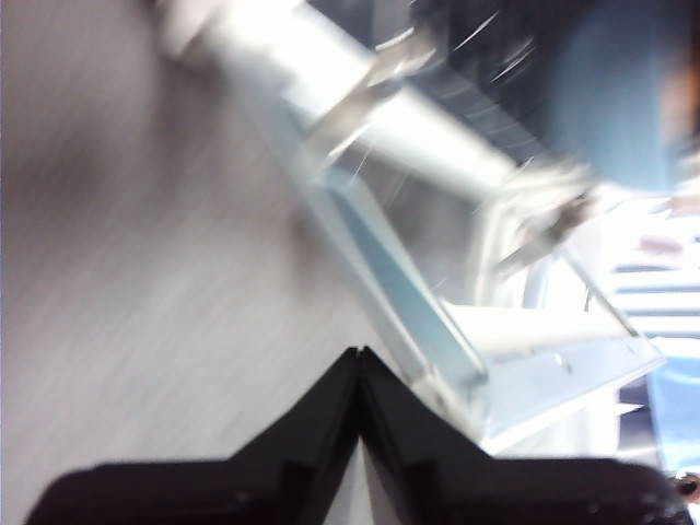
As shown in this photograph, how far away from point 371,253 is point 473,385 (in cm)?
6.1

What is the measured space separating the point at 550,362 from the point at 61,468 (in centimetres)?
21.1

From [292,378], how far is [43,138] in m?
0.153

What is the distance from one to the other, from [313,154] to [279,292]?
0.251 ft

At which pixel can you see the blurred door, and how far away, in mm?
(416, 317), 171 mm

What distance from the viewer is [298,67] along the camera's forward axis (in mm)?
209

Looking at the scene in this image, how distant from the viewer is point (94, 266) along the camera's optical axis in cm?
17.9

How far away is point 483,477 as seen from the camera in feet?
0.179

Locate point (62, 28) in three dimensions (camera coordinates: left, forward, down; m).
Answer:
(0.101, 0.170, -0.080)

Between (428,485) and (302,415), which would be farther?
(302,415)

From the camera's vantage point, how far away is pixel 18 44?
15.9 centimetres

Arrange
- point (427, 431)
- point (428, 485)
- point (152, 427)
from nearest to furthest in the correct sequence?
1. point (428, 485)
2. point (427, 431)
3. point (152, 427)

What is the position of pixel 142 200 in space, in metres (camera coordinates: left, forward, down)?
(0.083, 0.193, -0.024)

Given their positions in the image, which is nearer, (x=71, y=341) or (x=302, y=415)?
(x=302, y=415)

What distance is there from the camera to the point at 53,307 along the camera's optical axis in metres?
0.168

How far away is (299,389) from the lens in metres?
0.259

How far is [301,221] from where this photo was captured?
0.263m

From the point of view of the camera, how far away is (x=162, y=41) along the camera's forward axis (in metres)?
0.199
